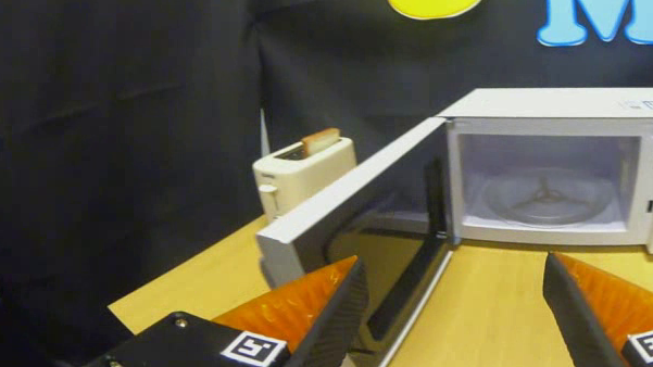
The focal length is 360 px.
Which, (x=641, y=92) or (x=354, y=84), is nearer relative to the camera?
(x=641, y=92)

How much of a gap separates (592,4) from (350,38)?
620 millimetres

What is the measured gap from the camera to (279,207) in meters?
0.652

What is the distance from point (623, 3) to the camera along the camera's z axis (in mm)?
449

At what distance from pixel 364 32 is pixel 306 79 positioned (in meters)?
0.235

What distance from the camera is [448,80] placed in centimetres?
77.8

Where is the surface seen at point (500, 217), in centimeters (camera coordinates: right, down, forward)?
(25.9, 6.8, 49.8)

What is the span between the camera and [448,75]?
0.772 meters

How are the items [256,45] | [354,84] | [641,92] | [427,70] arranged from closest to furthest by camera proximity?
[641,92] < [427,70] < [354,84] < [256,45]

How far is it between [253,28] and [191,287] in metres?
0.852

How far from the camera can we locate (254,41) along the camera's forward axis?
102.9 cm

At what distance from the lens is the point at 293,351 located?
0.304ft

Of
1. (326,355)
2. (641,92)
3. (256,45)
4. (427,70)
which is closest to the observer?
(326,355)

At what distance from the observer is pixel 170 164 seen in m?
0.916

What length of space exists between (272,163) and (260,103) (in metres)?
0.546

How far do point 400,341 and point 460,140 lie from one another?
0.315m

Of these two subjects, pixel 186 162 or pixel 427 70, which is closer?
pixel 427 70

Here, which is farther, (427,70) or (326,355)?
(427,70)

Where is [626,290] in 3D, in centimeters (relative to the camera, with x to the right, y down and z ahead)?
(9.4, 4.9, 8.4)

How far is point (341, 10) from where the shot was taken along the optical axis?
85.9 cm

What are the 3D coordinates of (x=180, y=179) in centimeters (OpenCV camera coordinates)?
(-41.7, 0.7, 94.9)

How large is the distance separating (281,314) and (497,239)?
458 millimetres

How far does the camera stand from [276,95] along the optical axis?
3.512 feet
